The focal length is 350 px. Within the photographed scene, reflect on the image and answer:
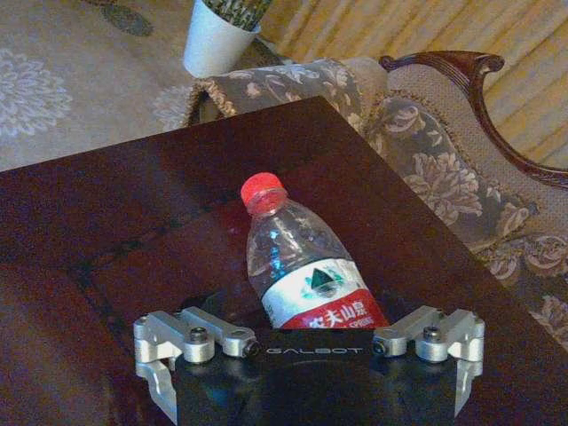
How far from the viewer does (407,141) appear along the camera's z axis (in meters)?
1.261

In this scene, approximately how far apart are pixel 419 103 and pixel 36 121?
1.334m

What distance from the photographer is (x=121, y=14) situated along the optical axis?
5.828ft

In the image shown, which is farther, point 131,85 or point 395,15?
point 395,15

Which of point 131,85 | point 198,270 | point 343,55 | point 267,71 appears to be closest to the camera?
point 198,270

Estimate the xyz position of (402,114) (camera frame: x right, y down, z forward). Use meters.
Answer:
(0.419, -0.368, 1.251)

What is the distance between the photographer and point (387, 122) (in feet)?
4.170

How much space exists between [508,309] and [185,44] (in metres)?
2.023

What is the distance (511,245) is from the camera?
4.129 ft

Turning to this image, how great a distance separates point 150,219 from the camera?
0.768 feet

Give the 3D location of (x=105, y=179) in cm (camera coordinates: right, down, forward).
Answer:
(-12.1, -2.5, 23.2)

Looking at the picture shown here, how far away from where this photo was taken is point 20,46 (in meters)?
1.328

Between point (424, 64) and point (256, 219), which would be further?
point (424, 64)

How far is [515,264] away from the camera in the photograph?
1.225 m

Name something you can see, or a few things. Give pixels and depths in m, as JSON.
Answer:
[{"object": "bottle", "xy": [300, 272], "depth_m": 0.202}]

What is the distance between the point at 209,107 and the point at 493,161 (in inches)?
43.47

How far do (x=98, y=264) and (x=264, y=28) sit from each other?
2460mm

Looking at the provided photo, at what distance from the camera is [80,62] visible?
143.9 centimetres
